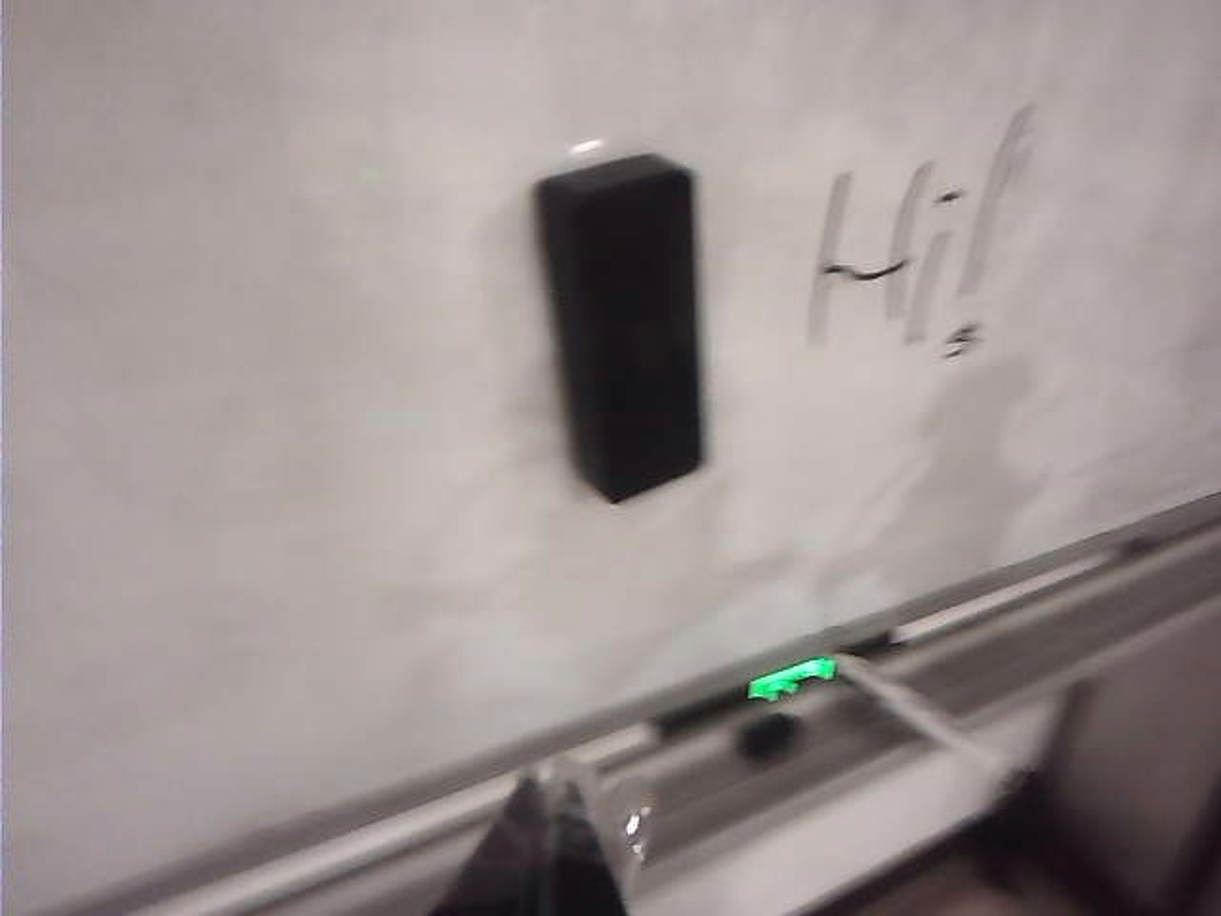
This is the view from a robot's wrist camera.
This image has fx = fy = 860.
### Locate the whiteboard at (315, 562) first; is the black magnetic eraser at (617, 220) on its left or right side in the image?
right

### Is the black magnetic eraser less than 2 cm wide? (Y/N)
N

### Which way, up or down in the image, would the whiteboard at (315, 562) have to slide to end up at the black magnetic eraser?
up

